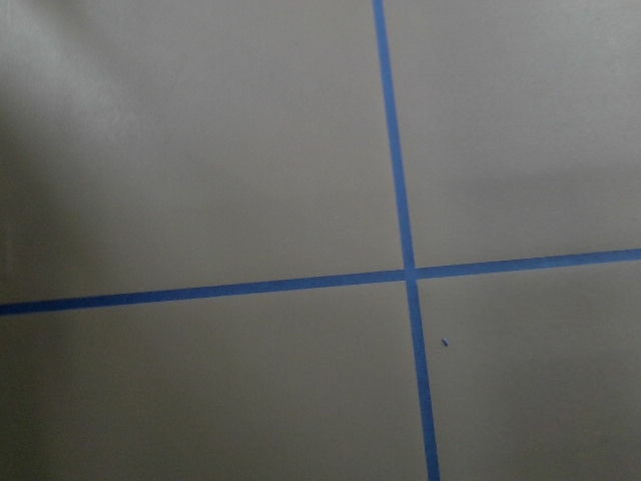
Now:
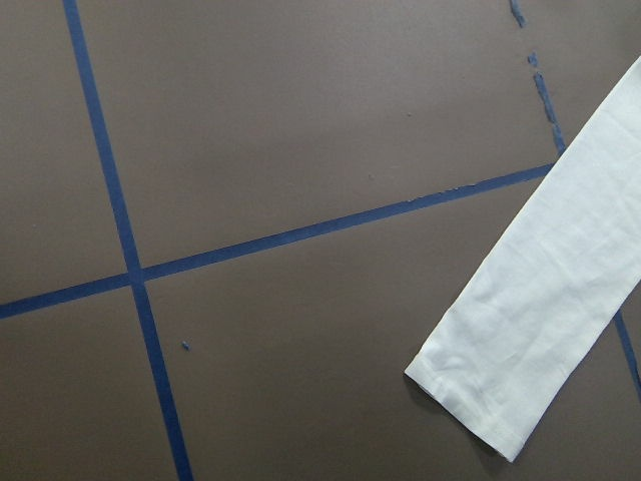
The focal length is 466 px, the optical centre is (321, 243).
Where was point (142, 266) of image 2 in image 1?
[416, 266]
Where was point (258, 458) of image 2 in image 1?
[496, 457]
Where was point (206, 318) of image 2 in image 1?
[465, 321]
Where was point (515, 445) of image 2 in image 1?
out of view
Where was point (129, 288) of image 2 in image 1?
[404, 282]
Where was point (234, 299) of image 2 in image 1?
[492, 309]
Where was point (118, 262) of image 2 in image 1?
[397, 259]
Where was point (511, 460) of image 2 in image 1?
out of view
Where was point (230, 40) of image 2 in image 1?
[515, 76]
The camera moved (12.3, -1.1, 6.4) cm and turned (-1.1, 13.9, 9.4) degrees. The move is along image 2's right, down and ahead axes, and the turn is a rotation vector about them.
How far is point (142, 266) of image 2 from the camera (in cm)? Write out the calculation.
Match in image 1: (416, 266)
Lens distortion: small
Corrected for the turn = (416, 266) rotated by (1.1, -13.9, -9.4) degrees = (304, 250)
Parallax in x = 304 - 142 = 162 px
Pixels from centre = 304 - 321 = -17 px
Depth = (focal length * move right - pixels from centre * move ahead) / parallax = (466 * 12.3 - (-17) * 6.4) / 162 = (5731.8 - (-108.8)) / 162 = 5840.6 / 162 = 36.1 cm
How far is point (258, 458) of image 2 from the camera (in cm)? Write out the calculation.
Match in image 1: (496, 457)
Lens distortion: small
Corrected for the turn = (496, 457) rotated by (1.1, -13.9, -9.4) degrees = (404, 413)
Parallax in x = 404 - 258 = 146 px
Pixels from centre = 404 - 321 = 83 px
Depth = (focal length * move right - pixels from centre * move ahead) / parallax = (466 * 12.3 - 83 * 6.4) / 146 = (5731.8 - 531.2) / 146 = 5200.6 / 146 = 35.6 cm
